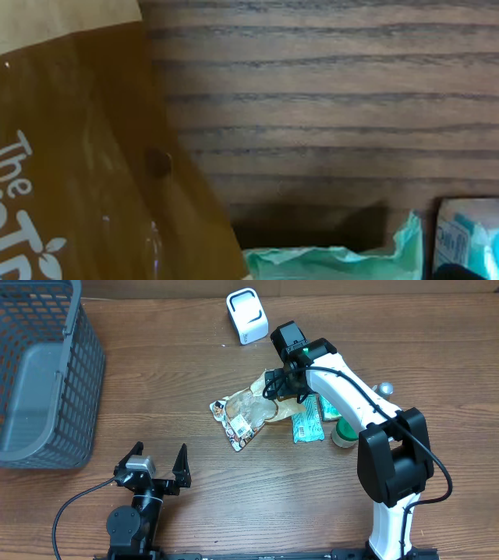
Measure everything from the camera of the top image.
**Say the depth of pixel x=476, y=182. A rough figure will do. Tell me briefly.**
Estimated at 7 inches.

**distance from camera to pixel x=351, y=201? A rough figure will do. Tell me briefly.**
7 inches, roughly.

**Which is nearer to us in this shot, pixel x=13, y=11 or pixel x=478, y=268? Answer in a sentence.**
Pixel x=13, y=11 is closer to the camera.

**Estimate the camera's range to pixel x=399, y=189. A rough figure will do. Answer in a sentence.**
The camera is 7 inches from pixel x=399, y=189.

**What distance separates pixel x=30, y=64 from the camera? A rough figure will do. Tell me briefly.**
Looks like 4 inches.

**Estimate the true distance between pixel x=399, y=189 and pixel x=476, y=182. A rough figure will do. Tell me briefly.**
Just about 1 inch.

